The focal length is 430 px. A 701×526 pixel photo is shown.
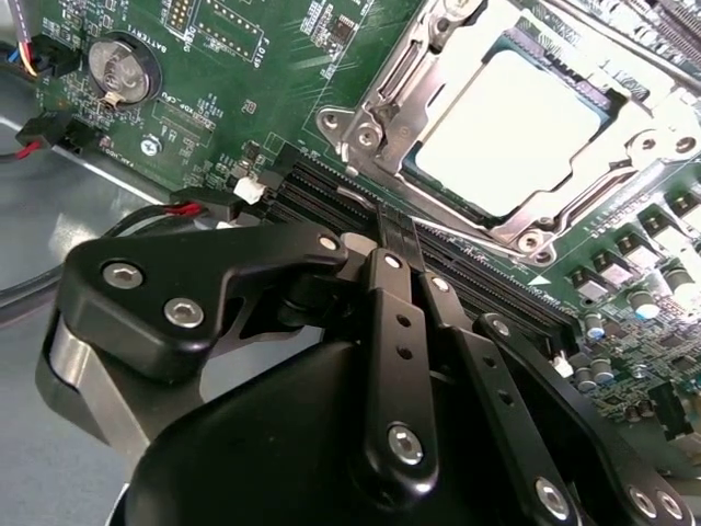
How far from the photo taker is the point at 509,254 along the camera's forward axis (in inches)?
6.47

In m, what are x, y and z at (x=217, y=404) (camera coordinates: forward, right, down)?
(0.066, -0.020, 0.022)

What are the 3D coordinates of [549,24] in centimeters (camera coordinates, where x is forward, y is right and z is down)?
(11.3, 5.3, -6.2)

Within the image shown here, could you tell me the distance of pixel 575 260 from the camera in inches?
6.43

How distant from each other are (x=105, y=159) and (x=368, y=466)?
159 mm

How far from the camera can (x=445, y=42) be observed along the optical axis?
11.9cm

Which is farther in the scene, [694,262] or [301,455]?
[694,262]

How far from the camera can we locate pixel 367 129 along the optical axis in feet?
0.445

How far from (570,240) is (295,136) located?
0.349ft

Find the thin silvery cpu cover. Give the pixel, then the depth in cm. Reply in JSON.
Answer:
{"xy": [439, 67], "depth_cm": 12.0}

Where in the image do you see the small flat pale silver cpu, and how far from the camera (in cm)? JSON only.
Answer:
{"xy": [507, 133], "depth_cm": 12.8}

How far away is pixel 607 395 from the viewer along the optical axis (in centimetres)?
21.3

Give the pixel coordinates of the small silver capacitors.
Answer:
(596, 363)

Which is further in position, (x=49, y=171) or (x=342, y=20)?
(x=49, y=171)

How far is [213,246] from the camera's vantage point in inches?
3.64

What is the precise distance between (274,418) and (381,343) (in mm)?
26

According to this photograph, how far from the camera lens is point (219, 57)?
5.35 inches

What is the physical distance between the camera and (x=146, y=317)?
0.069 m

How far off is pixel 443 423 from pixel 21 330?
115 mm

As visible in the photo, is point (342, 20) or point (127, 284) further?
point (342, 20)
